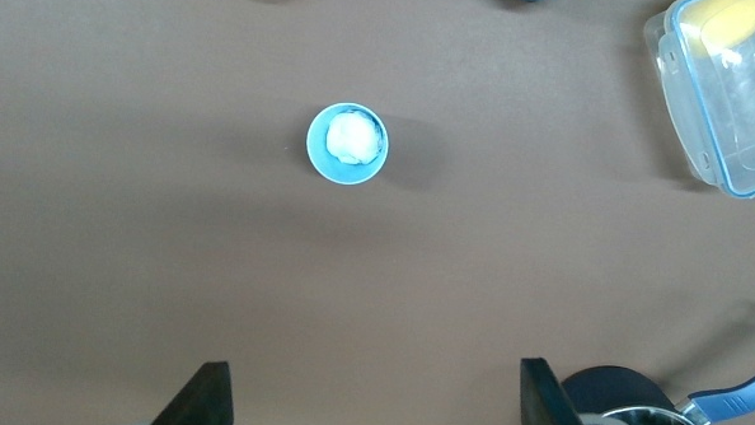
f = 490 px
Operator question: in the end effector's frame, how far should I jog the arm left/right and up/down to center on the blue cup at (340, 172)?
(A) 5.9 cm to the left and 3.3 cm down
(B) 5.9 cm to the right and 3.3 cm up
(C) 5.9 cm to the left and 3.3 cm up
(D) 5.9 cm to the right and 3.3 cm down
C

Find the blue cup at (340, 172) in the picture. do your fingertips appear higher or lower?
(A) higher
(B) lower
B

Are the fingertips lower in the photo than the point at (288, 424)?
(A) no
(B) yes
A

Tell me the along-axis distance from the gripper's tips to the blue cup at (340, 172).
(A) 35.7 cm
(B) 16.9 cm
A

